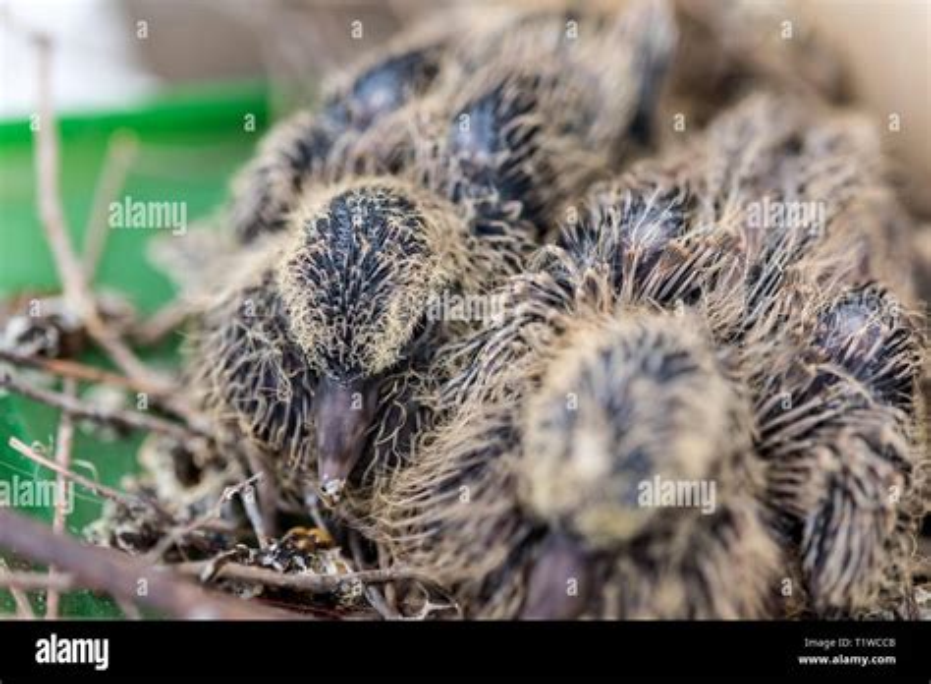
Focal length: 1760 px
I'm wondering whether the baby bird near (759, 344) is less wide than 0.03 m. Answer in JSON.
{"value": false}
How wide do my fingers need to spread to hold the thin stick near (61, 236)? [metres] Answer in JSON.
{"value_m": 0.003}
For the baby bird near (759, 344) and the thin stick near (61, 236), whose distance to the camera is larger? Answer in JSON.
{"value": "thin stick"}
